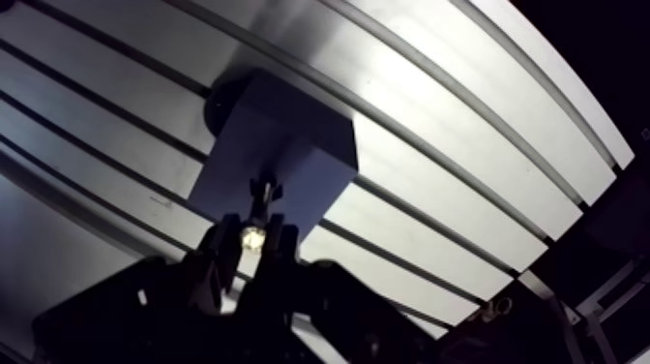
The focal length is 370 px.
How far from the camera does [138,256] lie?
1.067ft

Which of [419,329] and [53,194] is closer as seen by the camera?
[419,329]

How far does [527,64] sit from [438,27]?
0.077 m

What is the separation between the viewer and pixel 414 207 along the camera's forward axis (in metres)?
0.305

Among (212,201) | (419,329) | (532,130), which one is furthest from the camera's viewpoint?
(532,130)

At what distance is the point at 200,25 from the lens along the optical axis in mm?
221

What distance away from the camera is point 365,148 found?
0.268 metres

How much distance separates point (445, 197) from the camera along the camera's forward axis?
289mm

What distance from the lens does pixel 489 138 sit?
0.258m

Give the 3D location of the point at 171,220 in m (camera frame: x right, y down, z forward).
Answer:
(-0.133, 0.025, 0.312)

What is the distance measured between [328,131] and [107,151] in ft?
0.637

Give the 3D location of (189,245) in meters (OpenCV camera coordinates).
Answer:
(-0.123, 0.049, 0.328)

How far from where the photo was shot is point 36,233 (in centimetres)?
31.7

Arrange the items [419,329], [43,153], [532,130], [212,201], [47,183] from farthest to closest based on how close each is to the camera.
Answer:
[47,183] → [43,153] → [532,130] → [212,201] → [419,329]

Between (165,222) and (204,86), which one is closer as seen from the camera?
(204,86)

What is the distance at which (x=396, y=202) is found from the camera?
0.300m

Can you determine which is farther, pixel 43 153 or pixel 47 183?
pixel 47 183

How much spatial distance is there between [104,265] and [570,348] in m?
2.070

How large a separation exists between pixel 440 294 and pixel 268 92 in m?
0.265

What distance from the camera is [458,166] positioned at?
0.283 meters

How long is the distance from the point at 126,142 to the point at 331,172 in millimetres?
182

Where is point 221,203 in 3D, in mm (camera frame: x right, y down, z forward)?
(-58, 7, 211)

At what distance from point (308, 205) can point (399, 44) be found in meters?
0.125
